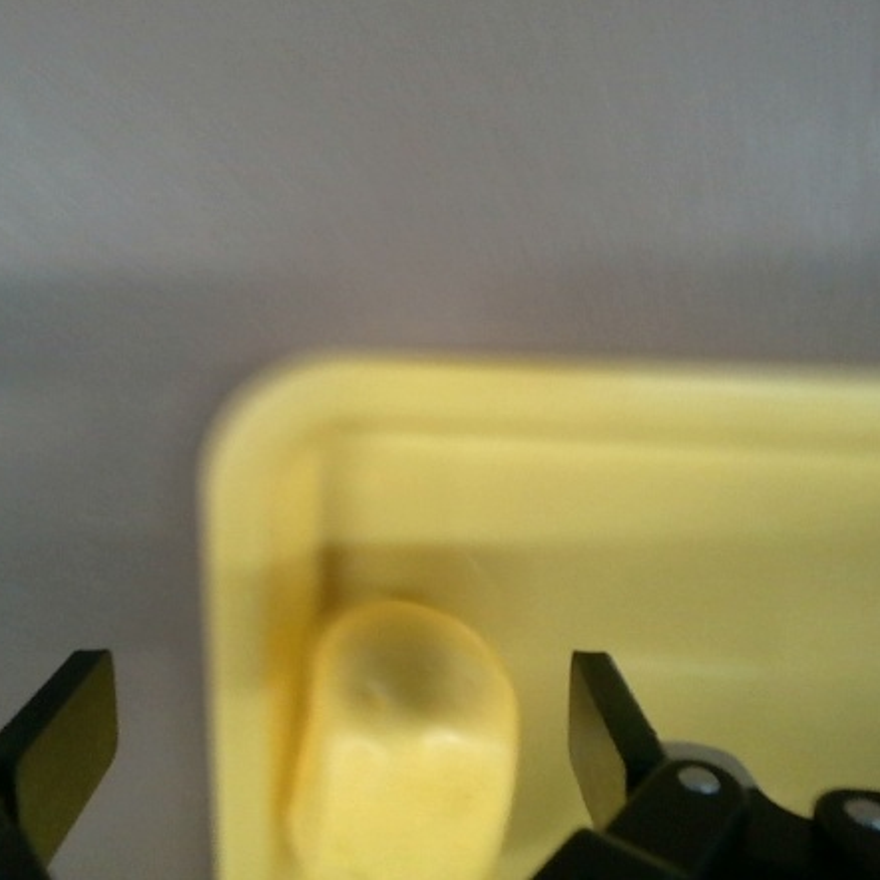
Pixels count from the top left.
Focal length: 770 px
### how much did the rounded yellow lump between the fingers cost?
Can't tell from the photo.

### Horizontal alignment with the pale yellow potato located at (401, 739) requires moving which way, left or right?
Right

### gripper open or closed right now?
The gripper is open.

### By how much should the gripper move forward to bring its tips level with the pale yellow potato located at (401, 739)?
3.3 cm

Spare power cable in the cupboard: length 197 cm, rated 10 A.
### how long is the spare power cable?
197 cm

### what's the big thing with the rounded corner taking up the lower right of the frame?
It's a yellow tray or bin with a raised rim.

